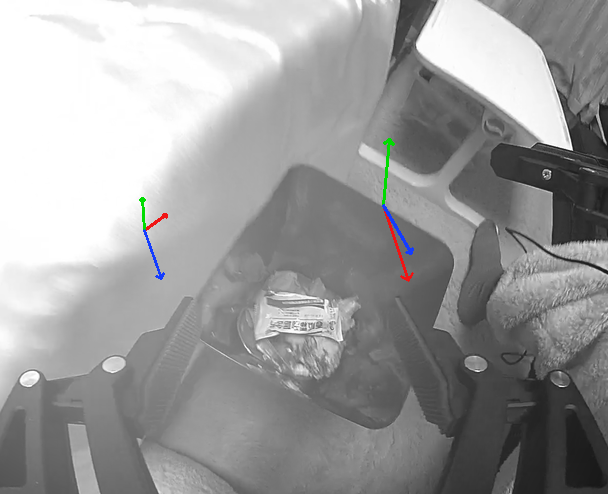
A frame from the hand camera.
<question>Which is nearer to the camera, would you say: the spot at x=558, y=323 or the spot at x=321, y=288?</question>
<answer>spot at x=558, y=323</answer>
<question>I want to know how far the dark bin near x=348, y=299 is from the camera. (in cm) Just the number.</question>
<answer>46.9</answer>
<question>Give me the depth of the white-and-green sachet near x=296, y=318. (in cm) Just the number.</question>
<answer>41.6</answer>
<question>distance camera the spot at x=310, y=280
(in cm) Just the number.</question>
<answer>49.8</answer>
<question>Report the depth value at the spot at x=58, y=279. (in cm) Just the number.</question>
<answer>8.3</answer>
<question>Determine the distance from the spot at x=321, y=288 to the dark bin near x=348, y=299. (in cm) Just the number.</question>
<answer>4.7</answer>
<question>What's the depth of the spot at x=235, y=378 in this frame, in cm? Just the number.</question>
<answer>42.6</answer>
